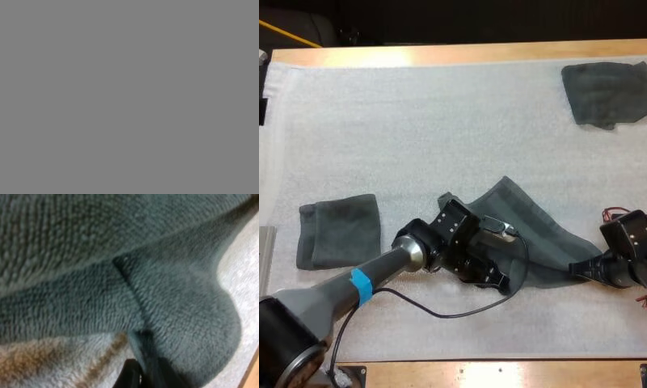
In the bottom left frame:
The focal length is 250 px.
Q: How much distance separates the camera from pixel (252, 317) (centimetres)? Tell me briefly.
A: Seen from the camera, pixel (252, 317) lies at a depth of 21 centimetres.
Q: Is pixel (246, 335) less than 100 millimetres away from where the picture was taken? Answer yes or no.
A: No
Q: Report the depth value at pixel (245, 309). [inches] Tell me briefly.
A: The estimated depth of pixel (245, 309) from the camera is 8 inches.
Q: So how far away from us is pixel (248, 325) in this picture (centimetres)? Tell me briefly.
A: Seen from the camera, pixel (248, 325) lies at a depth of 21 centimetres.
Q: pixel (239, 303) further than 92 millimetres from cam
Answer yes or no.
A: Yes
